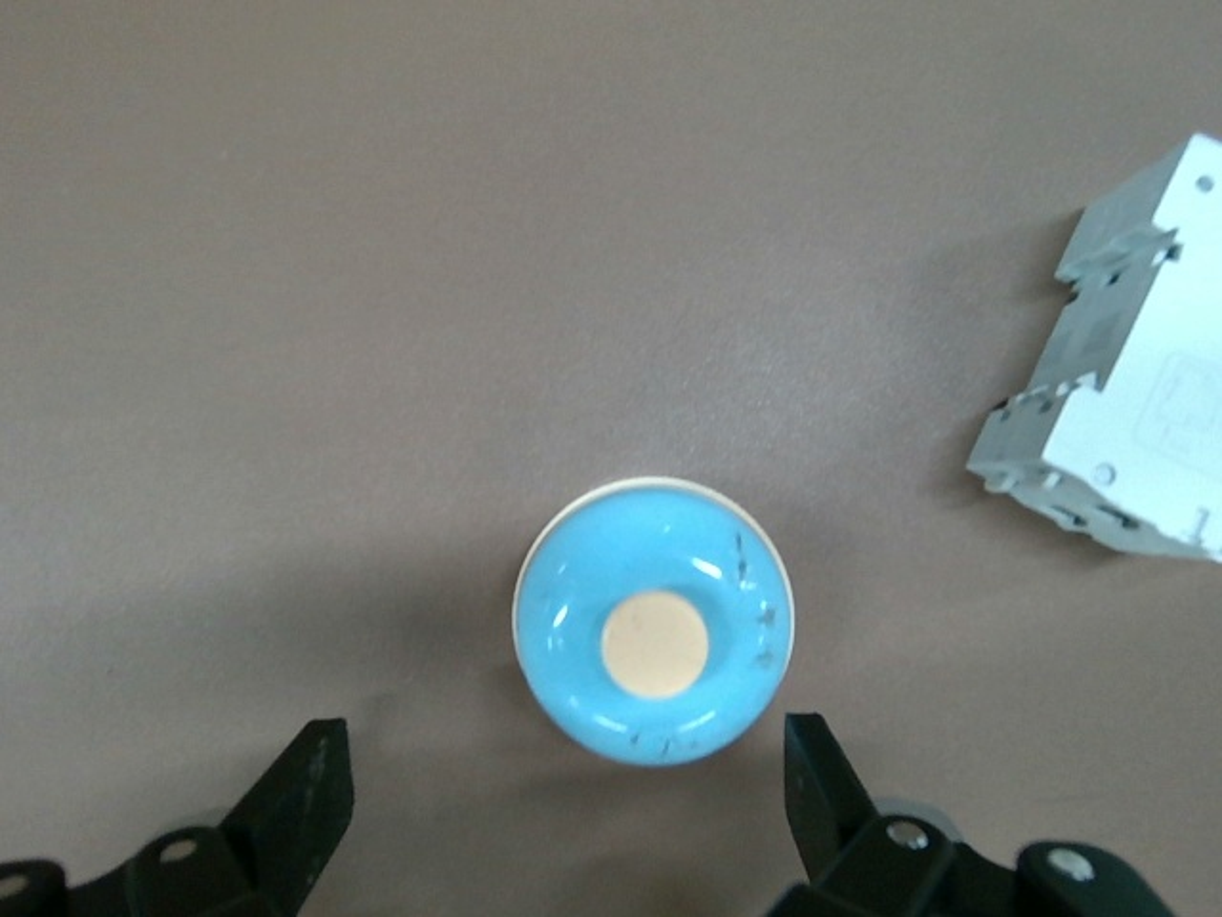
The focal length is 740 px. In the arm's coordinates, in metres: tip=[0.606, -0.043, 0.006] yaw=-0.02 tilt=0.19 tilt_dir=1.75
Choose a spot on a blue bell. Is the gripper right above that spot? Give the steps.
Blue bell: at (650, 646)
Where the gripper would land: (566, 730)
Offset right in the image ≈ 0.019 m
Offset up in the image ≈ 0.022 m
Image right, in the arm's axes = (cos(yaw), sin(yaw)) = (cos(-0.02), sin(-0.02)) = (1.000, -0.020)
Image up, in the arm's axes = (-sin(yaw), cos(yaw)) = (0.020, 1.000)
Move = offset right × image right + offset up × image up = 0.019 × (1.000, -0.020) + 0.022 × (0.020, 1.000) = (0.019, 0.022) m
Target = tip + move = (0.606, -0.043) + (0.019, 0.022) = (0.625, -0.021) m
Length of the move = √(0.019² + 0.022²) = 0.029 m
Lined up (within 0.02 m)? 0.029 ≥ 0.02, so no
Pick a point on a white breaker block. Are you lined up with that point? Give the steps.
White breaker block: at (1127, 383)
Where the gripper would land: (566, 730)
Offset right in the image ≈ 0.113 m
Offset up in the image ≈ 0.071 m
Image right, in the arm's axes = (cos(yaw), sin(yaw)) = (cos(-0.02), sin(-0.02)) = (1.000, -0.020)
Image up, in the arm's axes = (-sin(yaw), cos(yaw)) = (0.020, 1.000)
Move = offset right × image right + offset up × image up = 0.113 × (1.000, -0.020) + 0.071 × (0.020, 1.000) = (0.114, 0.069) m
Target = tip + move = (0.606, -0.043) + (0.114, 0.069) = (0.720, 0.026) m
Length of the move = √(0.114² + 0.069²) = 0.133 m
Lined up (within 0.02 m)? 0.133 ≥ 0.02, so no
